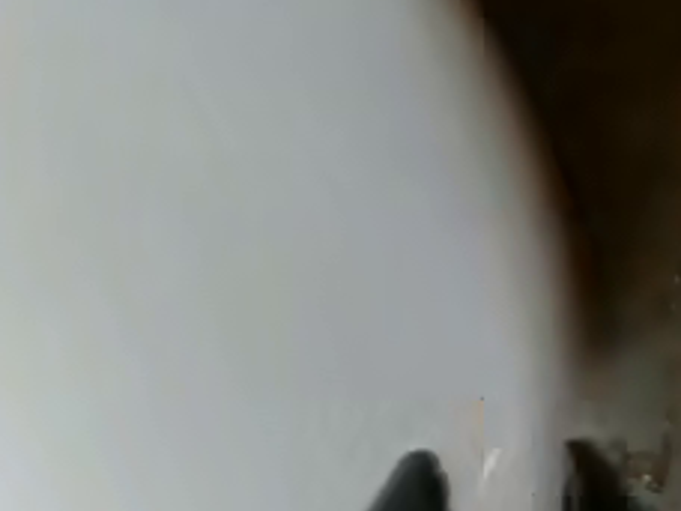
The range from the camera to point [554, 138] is 6 inches.
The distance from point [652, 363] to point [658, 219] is 1 inch.
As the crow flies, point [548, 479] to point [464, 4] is 3 inches.
